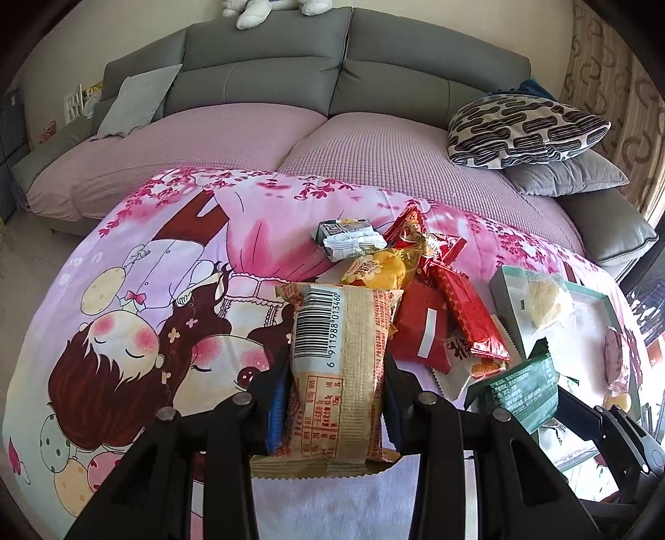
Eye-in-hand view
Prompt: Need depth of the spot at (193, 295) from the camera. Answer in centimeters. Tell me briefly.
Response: That's 21.3cm.

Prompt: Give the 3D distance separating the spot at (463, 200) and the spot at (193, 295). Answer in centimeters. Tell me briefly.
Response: That's roughly 43.6cm.

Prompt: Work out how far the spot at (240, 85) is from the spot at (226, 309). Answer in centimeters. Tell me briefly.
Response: Close to 94.1cm.

